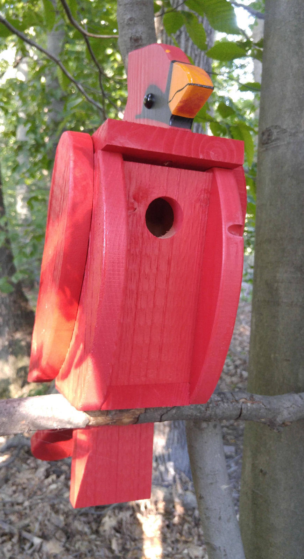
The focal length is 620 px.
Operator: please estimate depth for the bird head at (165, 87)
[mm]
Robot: 539 mm.
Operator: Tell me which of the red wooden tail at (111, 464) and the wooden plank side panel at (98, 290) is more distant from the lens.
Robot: The red wooden tail.
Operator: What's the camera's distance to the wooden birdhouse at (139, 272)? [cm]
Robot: 54.0 cm.
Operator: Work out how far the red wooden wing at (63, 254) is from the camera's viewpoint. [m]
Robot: 0.531 m.
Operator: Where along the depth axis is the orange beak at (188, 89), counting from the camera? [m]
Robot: 0.501 m.
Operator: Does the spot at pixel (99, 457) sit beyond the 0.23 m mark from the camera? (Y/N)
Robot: Y.
